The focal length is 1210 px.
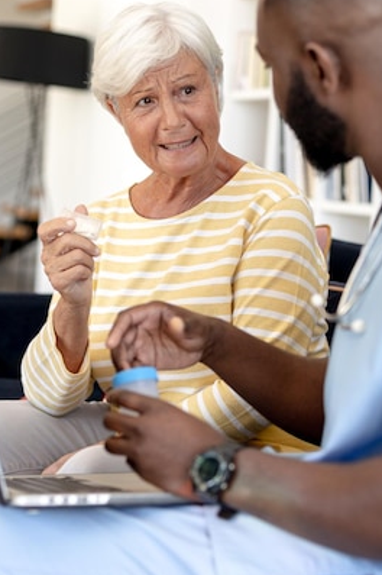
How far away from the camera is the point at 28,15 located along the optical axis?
13811mm

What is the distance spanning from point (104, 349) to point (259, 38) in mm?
907

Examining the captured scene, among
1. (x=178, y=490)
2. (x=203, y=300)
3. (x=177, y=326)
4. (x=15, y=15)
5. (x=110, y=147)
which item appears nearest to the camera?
(x=178, y=490)

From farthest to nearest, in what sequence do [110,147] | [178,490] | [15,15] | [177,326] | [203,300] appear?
[15,15]
[110,147]
[203,300]
[177,326]
[178,490]

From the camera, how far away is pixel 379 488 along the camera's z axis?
1.08 metres

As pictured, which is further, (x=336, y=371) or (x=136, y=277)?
(x=136, y=277)

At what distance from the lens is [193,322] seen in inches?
59.9

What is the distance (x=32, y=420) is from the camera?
83.8 inches

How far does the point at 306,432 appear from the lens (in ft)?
5.32

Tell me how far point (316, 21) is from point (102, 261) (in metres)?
1.00

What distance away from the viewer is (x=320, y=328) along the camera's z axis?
1936 millimetres

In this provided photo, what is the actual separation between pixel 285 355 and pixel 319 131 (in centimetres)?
46

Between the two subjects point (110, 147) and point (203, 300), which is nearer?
point (203, 300)

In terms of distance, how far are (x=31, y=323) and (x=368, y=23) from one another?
2254 millimetres

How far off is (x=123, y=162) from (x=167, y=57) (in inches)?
141

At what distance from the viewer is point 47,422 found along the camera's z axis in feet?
7.00

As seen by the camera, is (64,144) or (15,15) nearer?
(64,144)

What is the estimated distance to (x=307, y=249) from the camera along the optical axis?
1915 millimetres

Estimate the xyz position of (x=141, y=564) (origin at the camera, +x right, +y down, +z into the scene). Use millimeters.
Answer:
(-49, 273, 1209)

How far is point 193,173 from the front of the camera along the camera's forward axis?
82.1 inches

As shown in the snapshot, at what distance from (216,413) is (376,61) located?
791mm

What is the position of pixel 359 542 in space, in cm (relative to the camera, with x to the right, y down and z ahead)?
(15, 23, 111)

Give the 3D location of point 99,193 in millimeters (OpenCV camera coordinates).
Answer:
(-456, -467, 6032)
